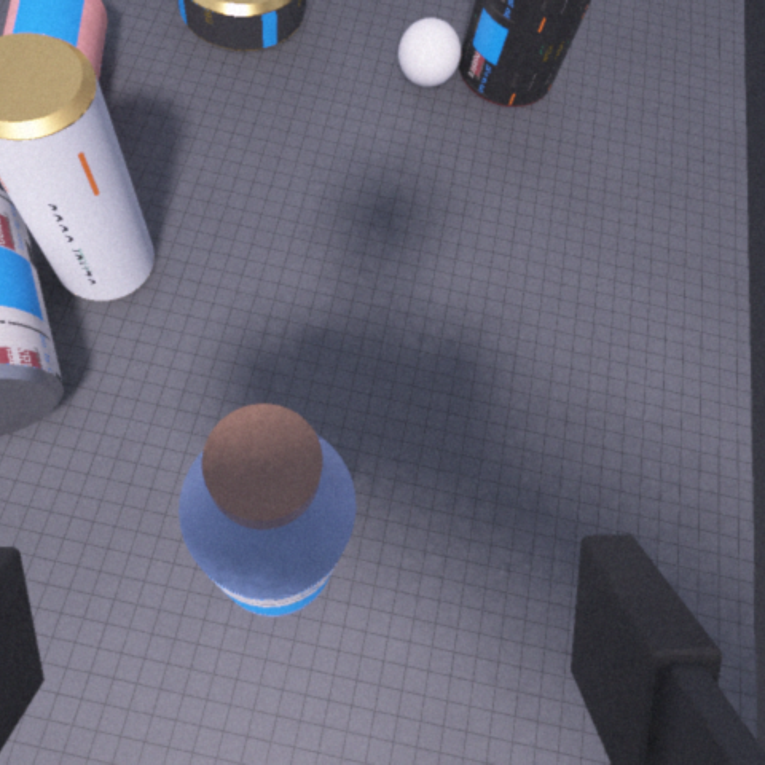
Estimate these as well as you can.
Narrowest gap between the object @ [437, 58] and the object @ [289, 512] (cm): 27.8
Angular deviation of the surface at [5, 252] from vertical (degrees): 34
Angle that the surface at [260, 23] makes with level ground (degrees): 90
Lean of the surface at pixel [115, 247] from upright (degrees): 0
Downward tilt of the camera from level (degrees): 67
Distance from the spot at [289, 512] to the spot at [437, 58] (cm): 35.3
